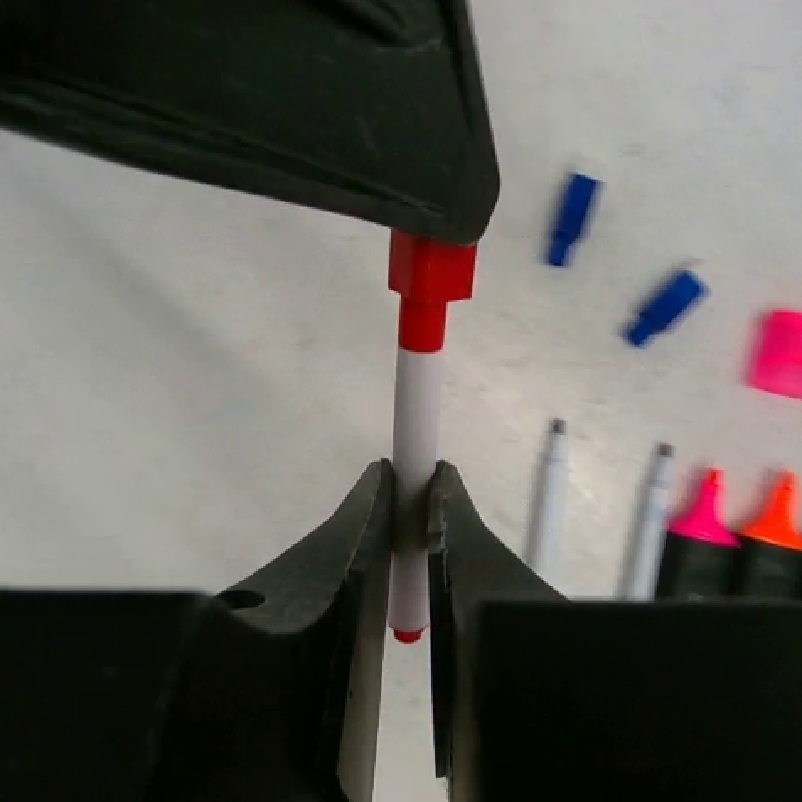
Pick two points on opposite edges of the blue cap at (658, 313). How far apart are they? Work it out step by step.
Physical span: about 3.4 cm
Edge pixels: (629, 341), (695, 279)
Span in pixels = sqrt((695 - 629)^2 + (341 - 279)^2) = 91 px
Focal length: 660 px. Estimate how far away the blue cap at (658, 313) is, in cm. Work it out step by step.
Distance = focal length * physical span / span in pixels = 660 * 3.4 / 91 = 24.7 cm
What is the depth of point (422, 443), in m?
0.140
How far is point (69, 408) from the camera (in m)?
0.249
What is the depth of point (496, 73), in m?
0.259
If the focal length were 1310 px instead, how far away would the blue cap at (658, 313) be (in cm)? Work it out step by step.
Distance = focal length * physical span / span in pixels = 1310 * 3.4 / 91 = 48.9 cm
